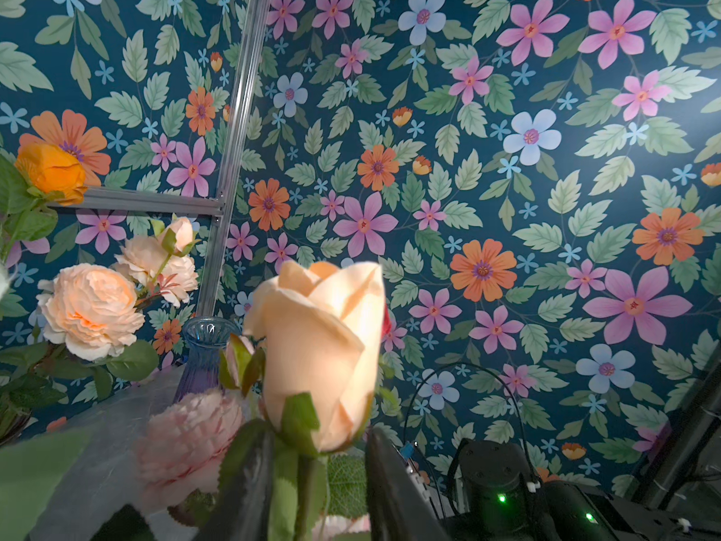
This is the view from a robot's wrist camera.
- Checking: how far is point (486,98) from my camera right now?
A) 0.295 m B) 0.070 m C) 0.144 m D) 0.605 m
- D)
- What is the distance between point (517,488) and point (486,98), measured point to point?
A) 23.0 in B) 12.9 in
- A)
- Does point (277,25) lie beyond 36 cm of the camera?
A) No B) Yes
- B)
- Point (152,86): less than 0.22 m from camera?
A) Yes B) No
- B)
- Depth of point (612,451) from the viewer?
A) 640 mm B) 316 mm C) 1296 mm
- A)
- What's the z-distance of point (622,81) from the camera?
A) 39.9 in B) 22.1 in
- B)
